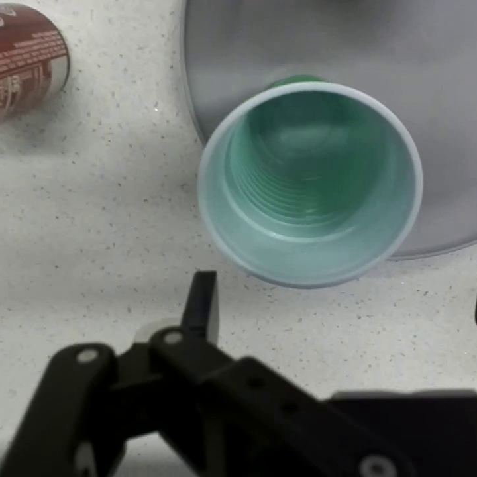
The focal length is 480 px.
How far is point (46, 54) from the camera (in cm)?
25.8
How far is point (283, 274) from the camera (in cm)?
22.4
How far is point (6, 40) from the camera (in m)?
0.224
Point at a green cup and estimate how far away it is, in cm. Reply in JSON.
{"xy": [310, 183], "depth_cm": 30.3}
